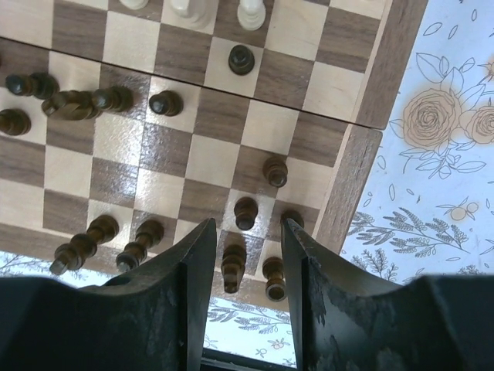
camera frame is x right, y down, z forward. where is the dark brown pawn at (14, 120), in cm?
(-14.1, -4.1, 17.9)

